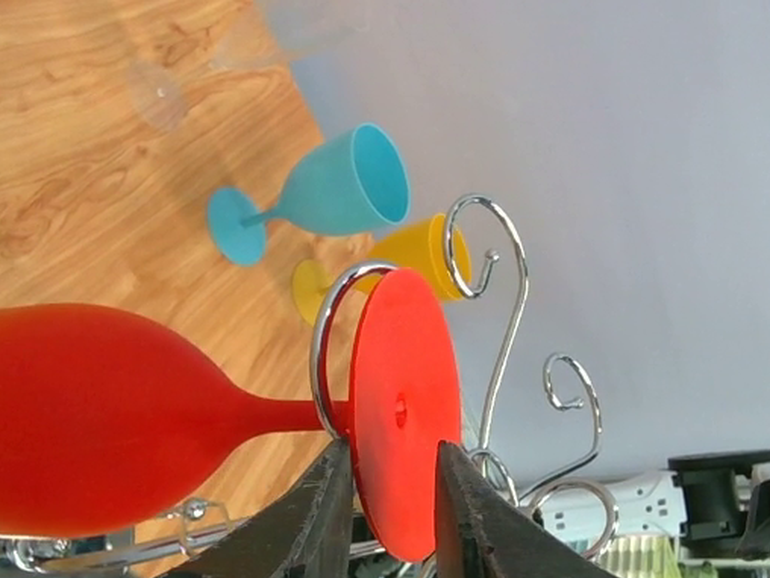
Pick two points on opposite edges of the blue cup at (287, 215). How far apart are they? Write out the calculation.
Physical size ≈ 18.4 cm
Opposite edges: (218, 247), (402, 164)
Size in pixels = √((402 - 218)² + (247 - 164)²) = 202 px
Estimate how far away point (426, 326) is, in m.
0.172
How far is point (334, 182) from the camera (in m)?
0.521
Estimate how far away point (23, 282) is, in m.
0.436
